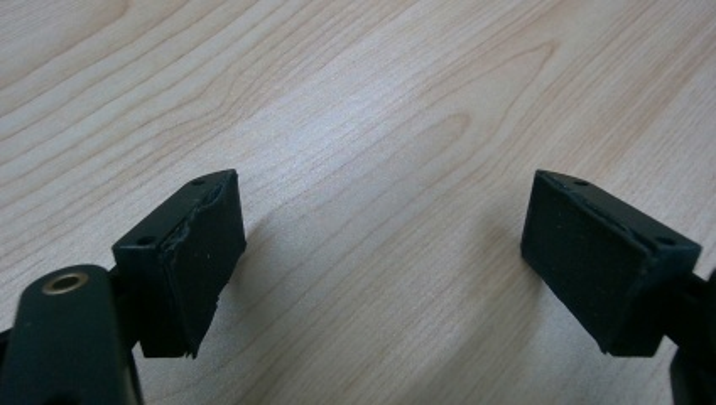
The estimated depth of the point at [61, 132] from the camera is 11.5 cm.
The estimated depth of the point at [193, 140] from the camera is 11.4 cm.
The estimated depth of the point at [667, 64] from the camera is 12.9 cm.
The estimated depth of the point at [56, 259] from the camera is 9.8 cm.
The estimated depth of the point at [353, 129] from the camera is 11.6 cm.
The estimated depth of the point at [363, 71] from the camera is 12.6 cm.
